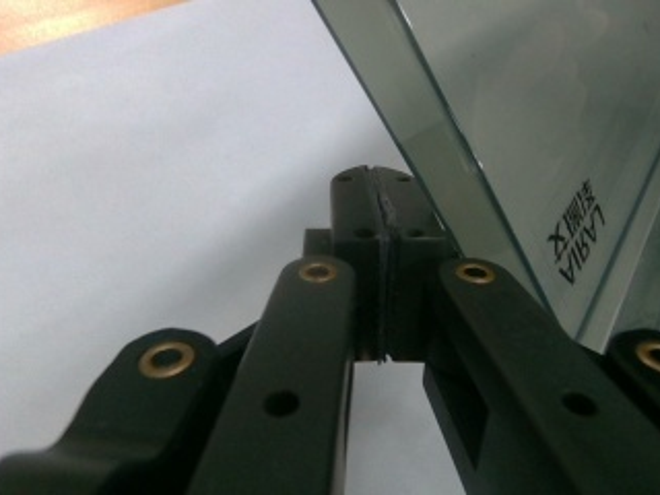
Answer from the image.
(1) Need depth of the spot at pixel (186, 128) from the camera.
Solution: 15.5 centimetres
(2) Between the spot at pixel (79, 271) and the spot at pixel (81, 463), which is further from where the shot was taken?
Solution: the spot at pixel (79, 271)
(3) Estimate the true distance between the spot at pixel (81, 463) and the spot at pixel (186, 128).
Solution: 12.7 centimetres
